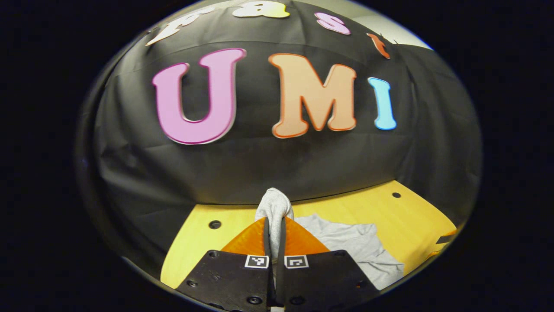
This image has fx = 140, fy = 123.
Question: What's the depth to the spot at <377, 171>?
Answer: Approximately 56.7 centimeters.

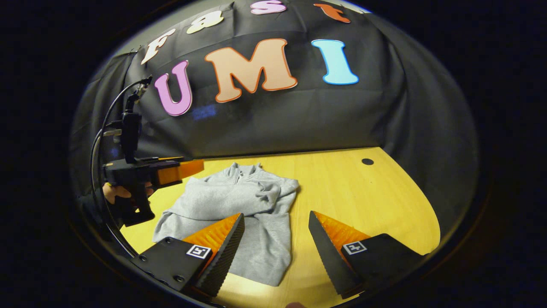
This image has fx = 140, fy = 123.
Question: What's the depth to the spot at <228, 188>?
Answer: Approximately 41.9 centimeters.

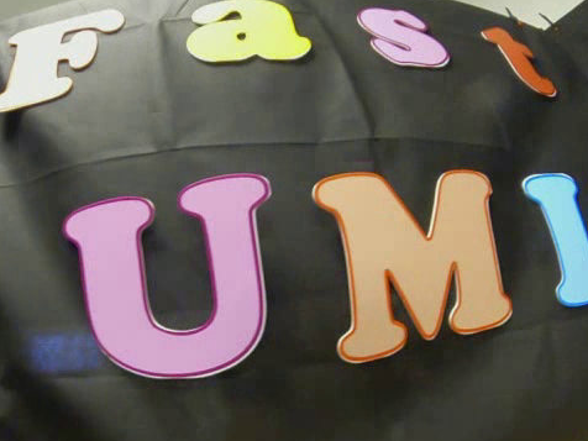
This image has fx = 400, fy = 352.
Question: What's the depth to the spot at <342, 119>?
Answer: Approximately 66.9 centimeters.

